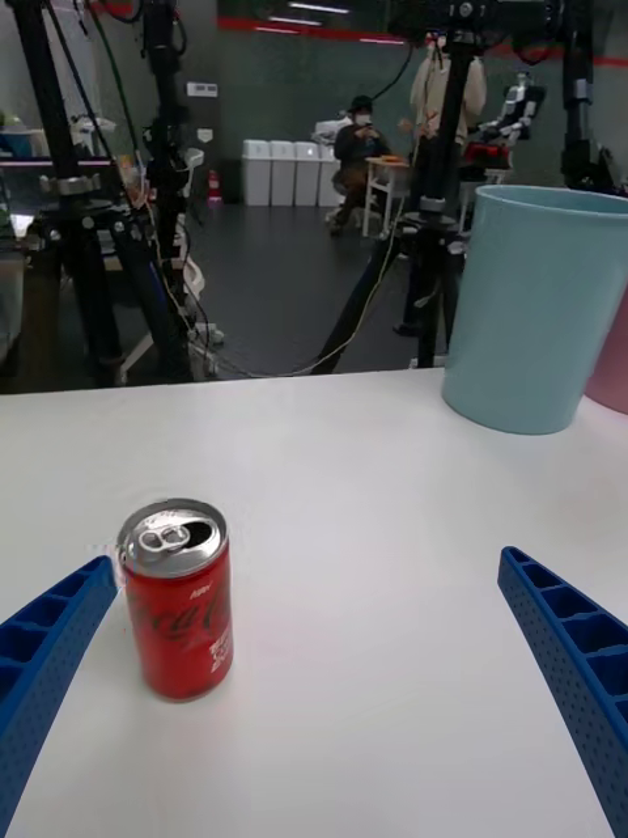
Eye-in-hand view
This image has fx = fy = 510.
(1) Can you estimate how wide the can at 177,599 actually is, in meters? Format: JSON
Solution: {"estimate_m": 0.051}
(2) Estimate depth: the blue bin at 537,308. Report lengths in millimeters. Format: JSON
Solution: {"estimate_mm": 469}
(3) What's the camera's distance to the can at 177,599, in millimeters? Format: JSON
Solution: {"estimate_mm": 234}
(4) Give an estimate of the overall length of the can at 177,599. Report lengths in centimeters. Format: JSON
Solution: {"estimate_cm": 11.0}
